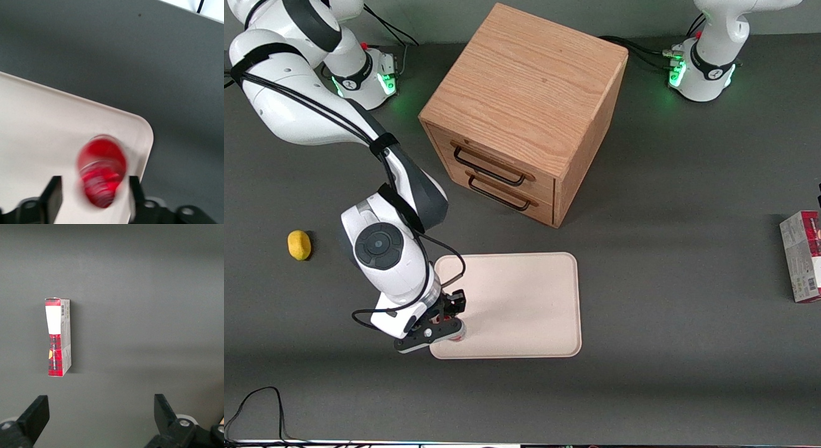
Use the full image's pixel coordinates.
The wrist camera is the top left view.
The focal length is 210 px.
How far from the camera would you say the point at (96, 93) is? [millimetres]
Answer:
It's 324 millimetres away.
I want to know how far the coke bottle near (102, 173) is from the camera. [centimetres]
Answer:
The coke bottle near (102, 173) sits about 16 centimetres away.
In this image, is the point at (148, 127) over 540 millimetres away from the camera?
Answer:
No
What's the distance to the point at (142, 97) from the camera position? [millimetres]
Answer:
I'd say 329 millimetres.
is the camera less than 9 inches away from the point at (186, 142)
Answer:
No
